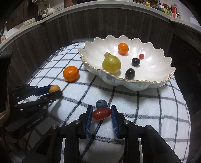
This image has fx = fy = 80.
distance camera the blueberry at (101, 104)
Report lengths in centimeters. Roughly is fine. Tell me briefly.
The estimated depth of the blueberry at (101, 104) from the camera is 14 centimeters.
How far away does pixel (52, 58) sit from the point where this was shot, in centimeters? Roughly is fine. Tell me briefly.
The distance between the lens and pixel (52, 58) is 31 centimeters.
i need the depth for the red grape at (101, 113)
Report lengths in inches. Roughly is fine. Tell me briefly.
The red grape at (101, 113) sits 4 inches from the camera.
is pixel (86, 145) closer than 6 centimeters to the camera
Nope.
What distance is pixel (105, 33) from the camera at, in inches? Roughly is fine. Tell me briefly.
Pixel (105, 33) is at a depth of 23 inches.
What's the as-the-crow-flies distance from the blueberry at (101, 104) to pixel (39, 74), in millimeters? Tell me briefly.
Taking depth into account, the blueberry at (101, 104) and pixel (39, 74) are 272 millimeters apart.
